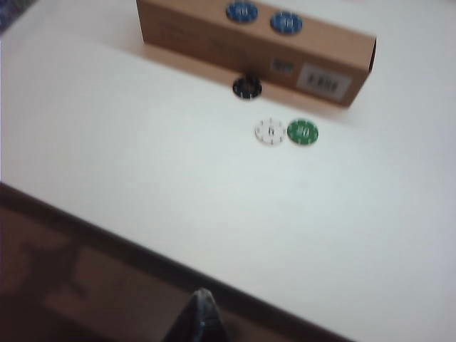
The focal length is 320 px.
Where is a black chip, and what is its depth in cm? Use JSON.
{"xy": [247, 87], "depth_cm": 42.7}
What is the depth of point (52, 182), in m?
0.347
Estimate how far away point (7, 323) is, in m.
0.811
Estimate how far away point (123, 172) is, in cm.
35.9
